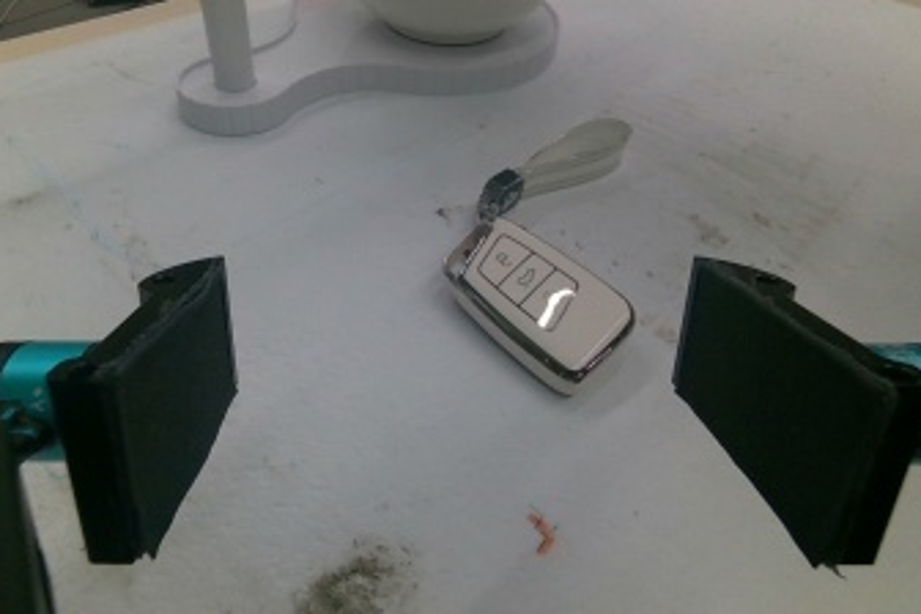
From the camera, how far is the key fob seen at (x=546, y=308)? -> The camera is 199 mm from the key fob seen at (x=546, y=308).
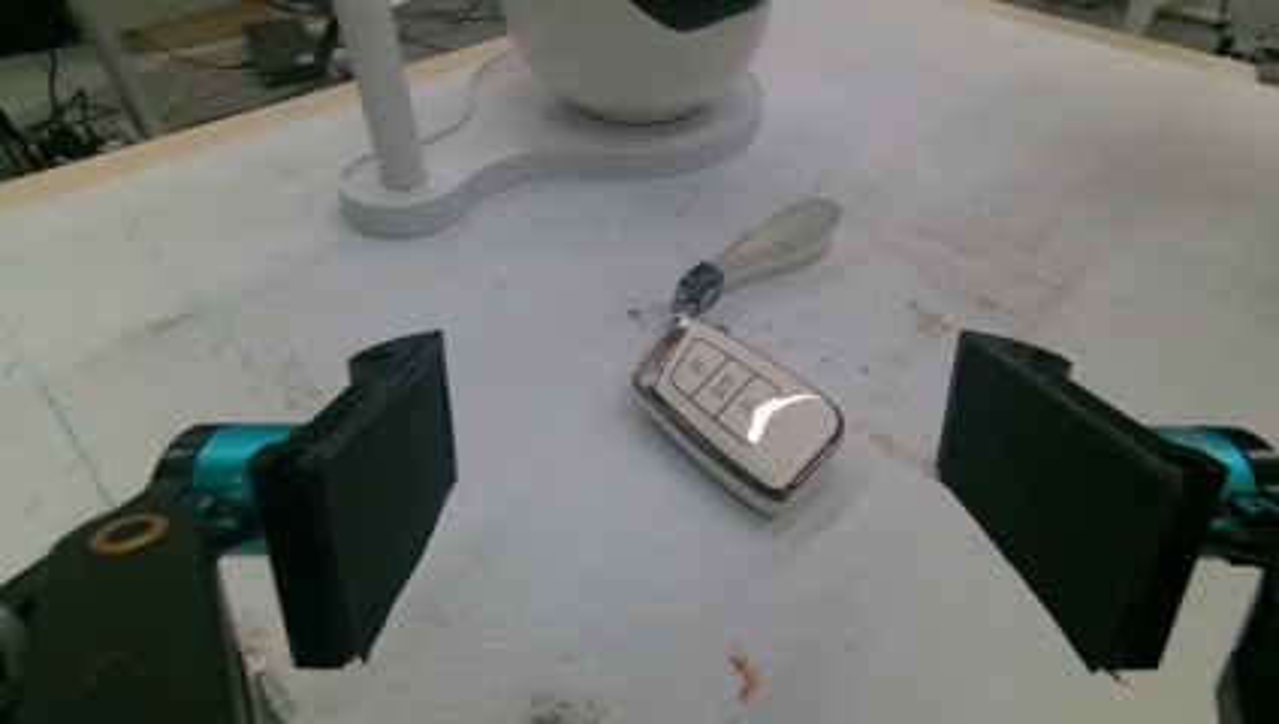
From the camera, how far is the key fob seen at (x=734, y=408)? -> The camera is 201 mm from the key fob seen at (x=734, y=408).
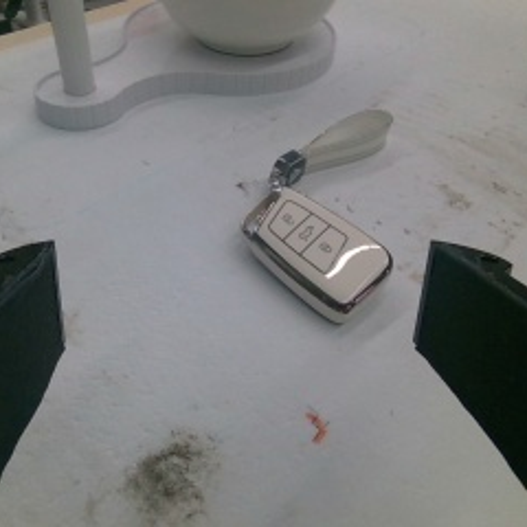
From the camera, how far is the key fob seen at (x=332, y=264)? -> The camera is 201 mm from the key fob seen at (x=332, y=264).
